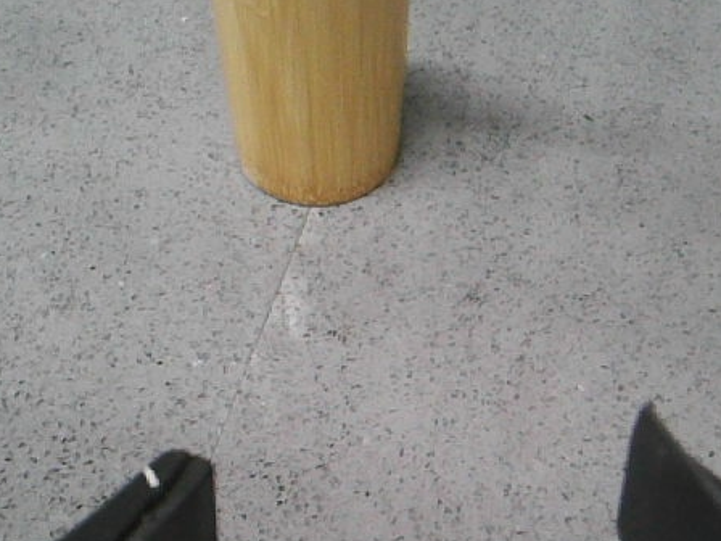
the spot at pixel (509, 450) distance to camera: 302 mm
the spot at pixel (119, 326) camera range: 337 mm
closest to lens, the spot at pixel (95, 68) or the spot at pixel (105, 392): the spot at pixel (105, 392)
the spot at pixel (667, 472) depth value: 97 mm
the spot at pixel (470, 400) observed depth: 315 mm
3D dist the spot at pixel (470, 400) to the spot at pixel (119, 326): 149 mm
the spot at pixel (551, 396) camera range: 315 mm
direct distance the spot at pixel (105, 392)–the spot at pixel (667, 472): 262 mm
